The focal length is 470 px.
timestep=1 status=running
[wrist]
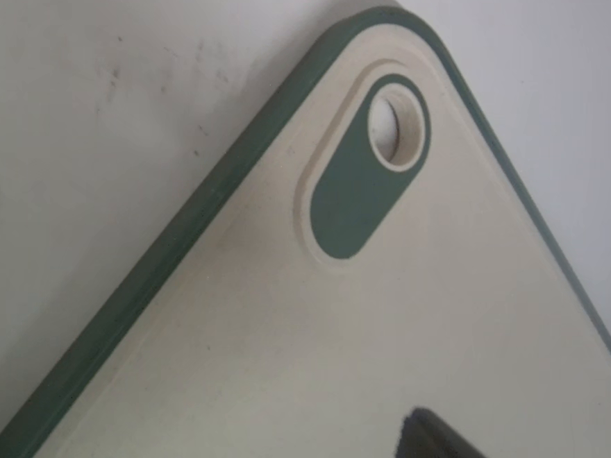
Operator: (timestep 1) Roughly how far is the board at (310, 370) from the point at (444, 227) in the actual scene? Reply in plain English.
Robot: Around 70 mm, point to point.
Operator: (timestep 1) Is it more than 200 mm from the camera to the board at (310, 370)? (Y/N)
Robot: N
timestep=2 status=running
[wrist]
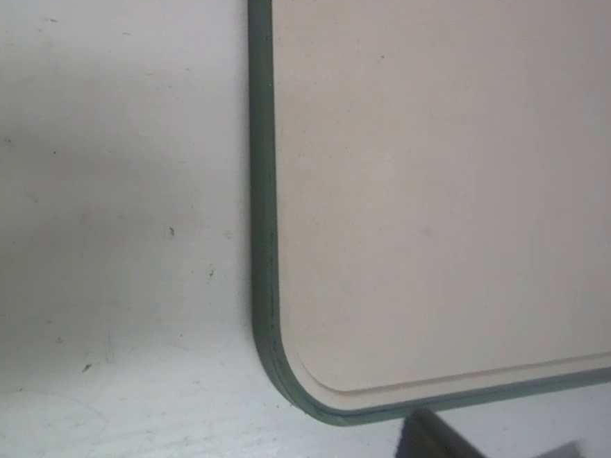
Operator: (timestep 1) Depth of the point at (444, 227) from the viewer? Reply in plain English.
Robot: Roughly 176 mm from the viewpoint.
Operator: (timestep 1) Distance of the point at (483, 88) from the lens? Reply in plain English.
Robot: I'd estimate 195 mm.
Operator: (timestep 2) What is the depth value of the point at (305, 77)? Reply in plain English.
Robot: It's roughly 184 mm from the lens.
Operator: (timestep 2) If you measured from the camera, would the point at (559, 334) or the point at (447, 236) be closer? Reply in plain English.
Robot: The nearer one is the point at (447, 236).
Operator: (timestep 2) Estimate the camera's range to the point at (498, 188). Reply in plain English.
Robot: Roughly 246 mm.
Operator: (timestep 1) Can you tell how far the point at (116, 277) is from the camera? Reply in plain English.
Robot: Roughly 99 mm.
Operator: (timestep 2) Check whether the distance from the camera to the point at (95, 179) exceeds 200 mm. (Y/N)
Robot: N
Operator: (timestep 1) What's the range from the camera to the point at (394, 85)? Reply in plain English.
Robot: About 158 mm from the camera.
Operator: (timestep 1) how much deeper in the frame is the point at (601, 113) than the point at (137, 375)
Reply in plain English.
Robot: About 150 mm.
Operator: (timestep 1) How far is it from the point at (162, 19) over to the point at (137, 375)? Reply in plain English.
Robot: Just about 79 mm.
